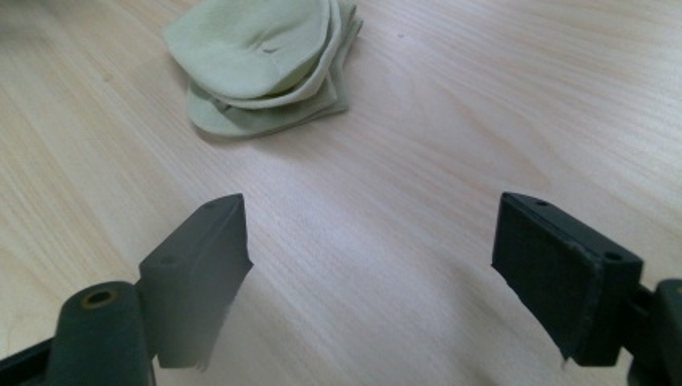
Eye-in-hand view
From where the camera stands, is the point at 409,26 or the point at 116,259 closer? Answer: The point at 116,259.
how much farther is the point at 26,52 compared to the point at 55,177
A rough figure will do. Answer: About 2 in.
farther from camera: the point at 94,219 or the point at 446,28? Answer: The point at 446,28.
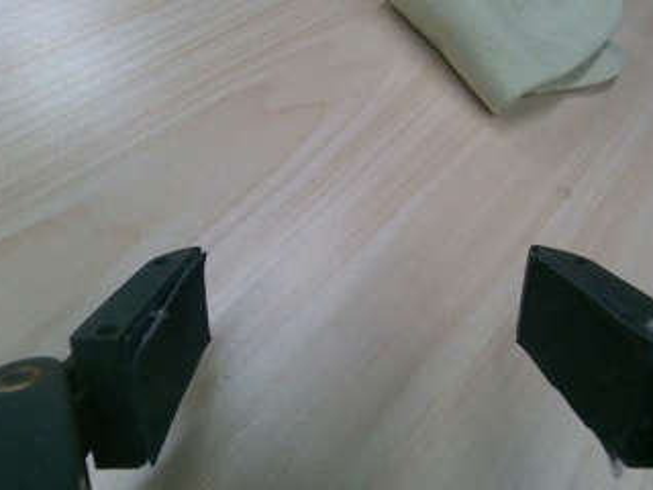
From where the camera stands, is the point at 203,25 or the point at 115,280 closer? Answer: The point at 115,280.
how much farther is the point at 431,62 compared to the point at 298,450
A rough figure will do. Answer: About 3 in.
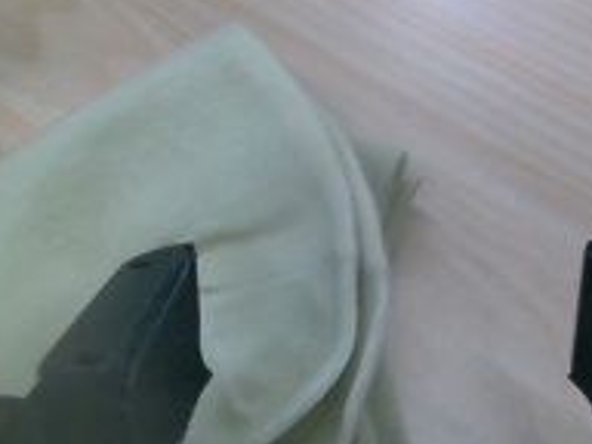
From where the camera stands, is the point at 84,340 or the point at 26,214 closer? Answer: The point at 84,340.
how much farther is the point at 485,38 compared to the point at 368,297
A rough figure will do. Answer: About 3 in.
